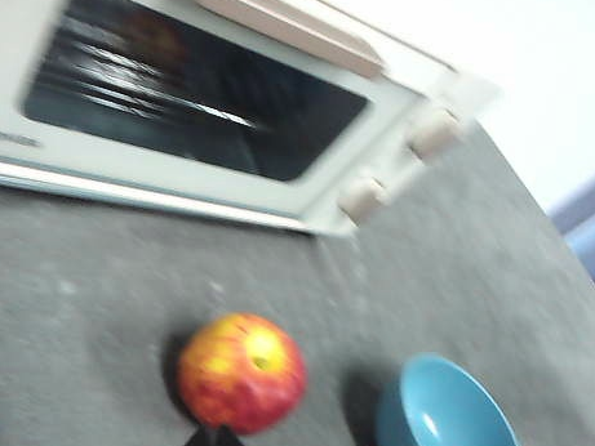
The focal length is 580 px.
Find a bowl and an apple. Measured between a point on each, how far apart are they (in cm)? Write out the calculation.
Bowl: pixel (447, 442), depth ≈ 47.5 cm
Apple: pixel (240, 371), depth ≈ 33.0 cm
Difference across the image ≈ 18.8 cm
Depth difference = 47.5 - 33.0 = 14.5 cm
Total distance = sqrt(difference across the image^2 + depth difference^2) = sqrt(18.8^2 + 14.5^2) = 23.7 cm
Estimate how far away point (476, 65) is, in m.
0.405
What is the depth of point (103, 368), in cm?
35.6
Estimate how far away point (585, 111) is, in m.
1.377
